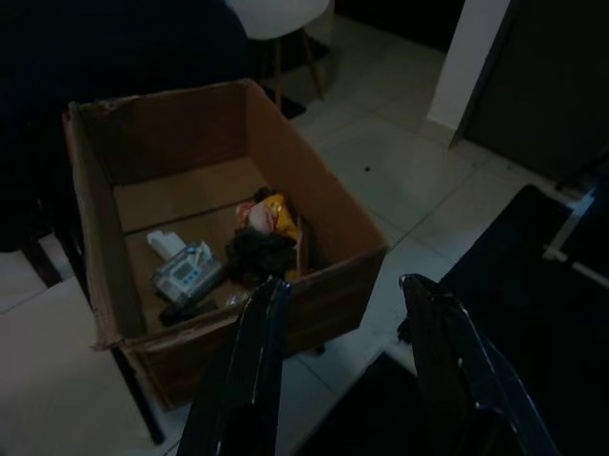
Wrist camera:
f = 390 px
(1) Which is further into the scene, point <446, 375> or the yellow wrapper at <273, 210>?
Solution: The yellow wrapper at <273, 210>.
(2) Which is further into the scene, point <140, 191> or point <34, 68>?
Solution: Point <140, 191>.
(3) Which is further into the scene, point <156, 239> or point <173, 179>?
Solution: Point <173, 179>.
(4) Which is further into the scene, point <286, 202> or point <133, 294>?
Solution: Point <286, 202>.
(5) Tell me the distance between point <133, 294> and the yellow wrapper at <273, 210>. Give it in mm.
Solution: Approximately 237 millimetres.
